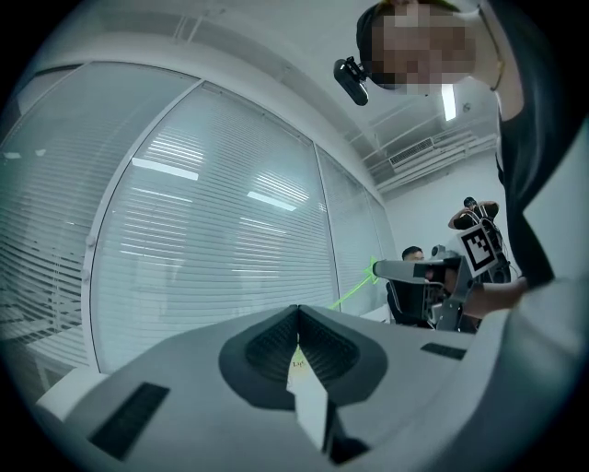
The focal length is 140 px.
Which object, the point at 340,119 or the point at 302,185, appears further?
the point at 340,119

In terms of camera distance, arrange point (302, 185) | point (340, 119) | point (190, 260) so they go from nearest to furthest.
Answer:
point (190, 260), point (302, 185), point (340, 119)

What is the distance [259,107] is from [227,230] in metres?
1.102

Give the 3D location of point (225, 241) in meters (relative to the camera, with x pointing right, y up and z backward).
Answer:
(-0.266, -0.023, -0.497)

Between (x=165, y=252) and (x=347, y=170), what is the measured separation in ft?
6.438

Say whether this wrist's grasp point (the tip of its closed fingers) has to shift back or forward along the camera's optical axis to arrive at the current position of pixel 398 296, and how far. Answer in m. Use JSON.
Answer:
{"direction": "forward", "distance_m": 0.062}

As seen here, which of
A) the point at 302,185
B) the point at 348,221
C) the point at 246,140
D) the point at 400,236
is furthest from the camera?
the point at 400,236

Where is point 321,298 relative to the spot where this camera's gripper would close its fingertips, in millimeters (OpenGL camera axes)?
(144, -303, -625)

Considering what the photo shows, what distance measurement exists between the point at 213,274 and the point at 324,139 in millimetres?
1867

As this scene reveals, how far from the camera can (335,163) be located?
4.920 feet

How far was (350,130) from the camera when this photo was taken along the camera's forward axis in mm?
2210

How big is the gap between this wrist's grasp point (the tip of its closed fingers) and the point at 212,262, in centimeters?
45.0

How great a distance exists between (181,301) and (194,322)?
7.7cm

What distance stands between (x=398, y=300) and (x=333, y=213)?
3.092ft

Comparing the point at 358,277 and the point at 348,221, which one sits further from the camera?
the point at 348,221

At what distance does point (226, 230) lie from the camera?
1.685 ft

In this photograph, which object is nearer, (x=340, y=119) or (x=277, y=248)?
(x=277, y=248)

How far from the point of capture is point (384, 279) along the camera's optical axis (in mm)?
1452

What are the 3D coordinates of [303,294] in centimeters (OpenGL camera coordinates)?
(4.3, -29.9, -66.3)

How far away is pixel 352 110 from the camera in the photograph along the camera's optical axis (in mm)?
1718

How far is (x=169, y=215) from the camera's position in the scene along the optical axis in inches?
15.03

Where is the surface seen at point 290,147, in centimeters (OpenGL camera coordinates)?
(-3.4, 69.3, -98.8)

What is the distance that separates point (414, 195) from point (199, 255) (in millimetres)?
3453

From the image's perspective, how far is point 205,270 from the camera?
16.61 inches

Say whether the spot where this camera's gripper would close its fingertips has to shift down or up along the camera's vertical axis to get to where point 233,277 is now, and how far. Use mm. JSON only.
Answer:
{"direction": "down", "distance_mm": 103}

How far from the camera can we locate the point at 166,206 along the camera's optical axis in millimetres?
377

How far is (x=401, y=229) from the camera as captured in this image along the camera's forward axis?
7.714 ft
